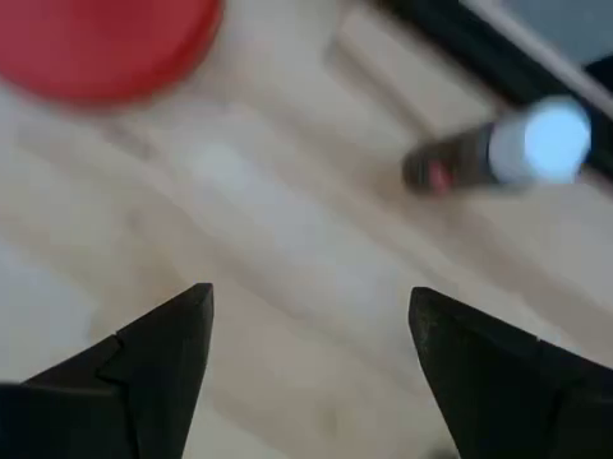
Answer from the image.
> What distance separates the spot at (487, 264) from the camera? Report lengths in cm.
26.4 cm
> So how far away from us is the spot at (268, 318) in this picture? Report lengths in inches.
9.4 in
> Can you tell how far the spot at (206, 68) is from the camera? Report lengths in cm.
22.8 cm
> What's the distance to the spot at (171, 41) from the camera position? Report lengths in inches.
7.9 in
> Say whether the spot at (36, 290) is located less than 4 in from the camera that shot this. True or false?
false
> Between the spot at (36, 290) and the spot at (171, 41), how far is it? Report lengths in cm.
15.0 cm
